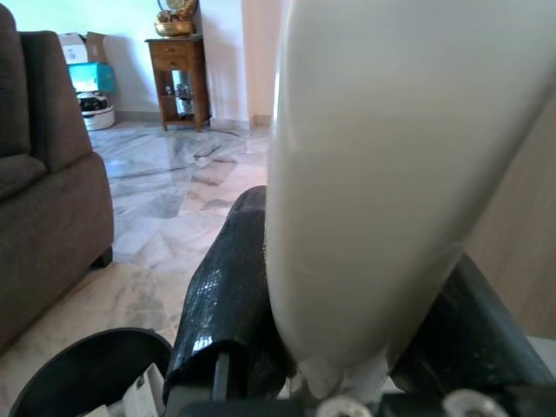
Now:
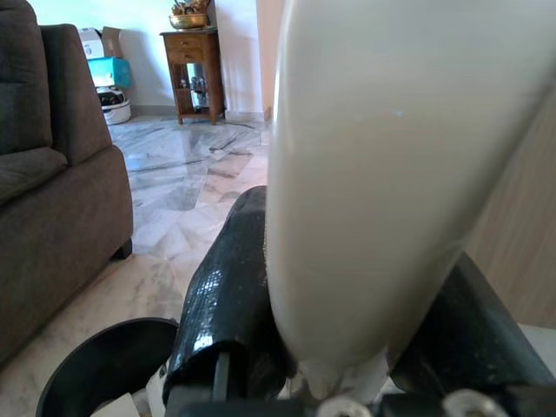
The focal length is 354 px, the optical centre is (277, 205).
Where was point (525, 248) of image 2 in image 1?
[497, 256]
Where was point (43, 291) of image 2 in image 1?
[18, 301]
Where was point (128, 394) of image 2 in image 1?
[103, 407]
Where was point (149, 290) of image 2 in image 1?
[129, 299]
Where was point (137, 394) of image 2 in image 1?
[113, 406]
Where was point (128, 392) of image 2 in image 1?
[103, 404]
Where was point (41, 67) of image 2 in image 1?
[19, 73]
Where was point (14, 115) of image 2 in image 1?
out of view
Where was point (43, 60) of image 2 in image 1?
[22, 66]
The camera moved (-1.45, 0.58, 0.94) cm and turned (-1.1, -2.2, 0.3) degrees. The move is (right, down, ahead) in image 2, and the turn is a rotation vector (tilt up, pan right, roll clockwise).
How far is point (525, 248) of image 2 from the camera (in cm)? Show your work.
Match in image 1: (497, 256)
Lens distortion: small
With the camera's turn undone = (497, 256) rotated by (1.1, 2.2, -0.3) degrees = (516, 249)
Parallax in x = 516 - 525 = -9 px, too small to triangulate
Estimated depth ≈ 89.0 cm
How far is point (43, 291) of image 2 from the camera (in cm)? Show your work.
Match in image 1: (18, 301)
Lens distortion: small
With the camera's turn undone = (18, 301) rotated by (1.1, 2.2, -0.3) degrees = (40, 293)
Parallax in x = 40 - 43 = -3 px, too small to triangulate
Estimated depth ≈ 94.8 cm
